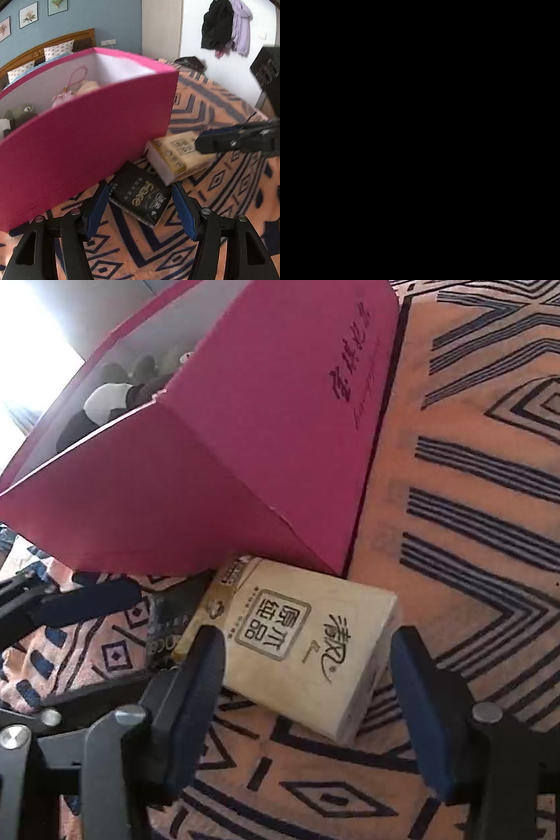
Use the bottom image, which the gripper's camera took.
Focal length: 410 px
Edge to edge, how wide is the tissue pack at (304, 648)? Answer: About 4.9cm, judging by the image.
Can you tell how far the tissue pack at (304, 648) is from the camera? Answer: Maybe 12.8cm.
